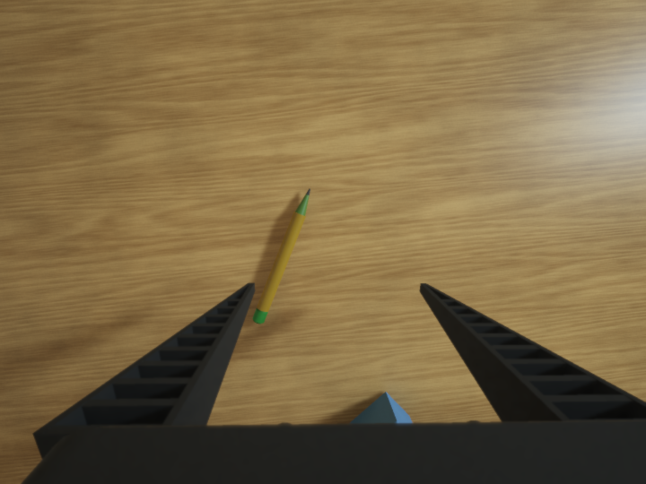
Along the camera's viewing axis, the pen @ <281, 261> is 16.7 cm out.
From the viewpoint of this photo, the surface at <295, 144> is 16.8 cm away.
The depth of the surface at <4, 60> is 16.0 cm.
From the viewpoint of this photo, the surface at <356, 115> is 16.7 cm away.
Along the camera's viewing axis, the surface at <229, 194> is 17.0 cm out.
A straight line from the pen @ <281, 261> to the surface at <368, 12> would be 14.9 cm long.
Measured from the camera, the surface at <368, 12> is 16.1 cm away.
